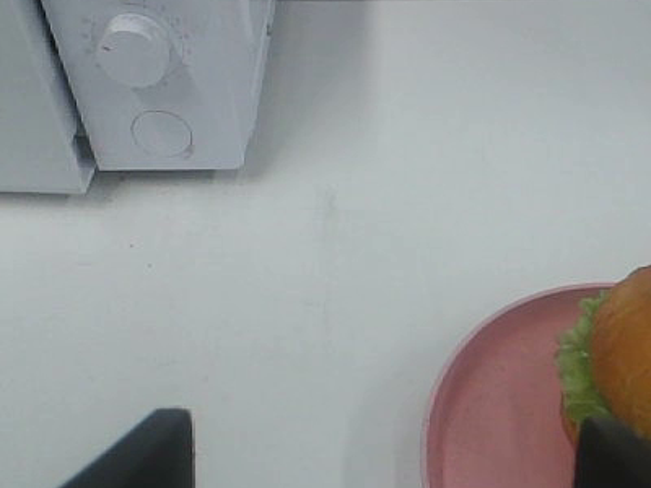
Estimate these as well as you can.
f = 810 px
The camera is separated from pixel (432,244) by 455 mm.
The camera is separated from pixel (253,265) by 458 mm.
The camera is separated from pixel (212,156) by 490 mm.
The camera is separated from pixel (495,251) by 448 mm.
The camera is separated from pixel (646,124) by 515 mm.
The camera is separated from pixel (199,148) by 487 mm.
